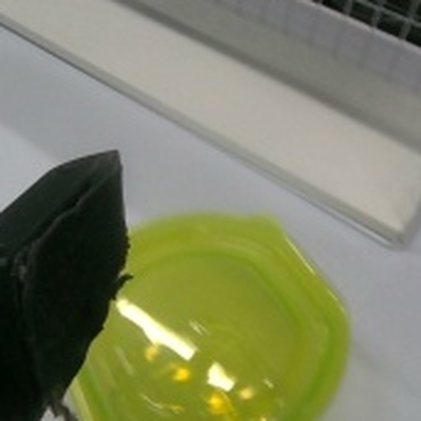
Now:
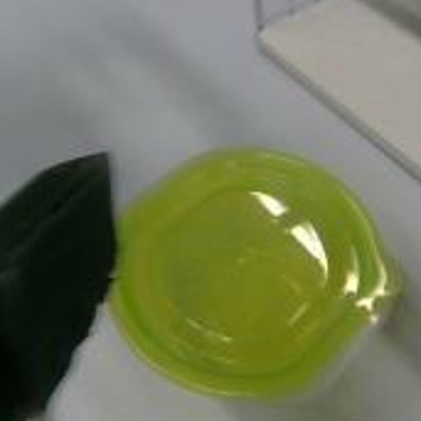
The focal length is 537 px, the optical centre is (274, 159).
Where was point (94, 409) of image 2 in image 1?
out of view
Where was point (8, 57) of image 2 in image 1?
out of view
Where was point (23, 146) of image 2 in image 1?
out of view
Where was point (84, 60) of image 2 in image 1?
out of view
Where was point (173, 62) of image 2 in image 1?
out of view
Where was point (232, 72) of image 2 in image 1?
out of view
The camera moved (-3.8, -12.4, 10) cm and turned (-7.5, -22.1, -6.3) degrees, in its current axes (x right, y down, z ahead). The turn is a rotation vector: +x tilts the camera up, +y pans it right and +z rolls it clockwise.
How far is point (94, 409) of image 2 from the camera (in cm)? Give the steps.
Match in image 1: out of view, so can't triangulate
Estimated depth ≈ 22.8 cm
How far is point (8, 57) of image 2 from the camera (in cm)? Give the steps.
Match in image 1: out of view, so can't triangulate
Estimated depth ≈ 38.5 cm
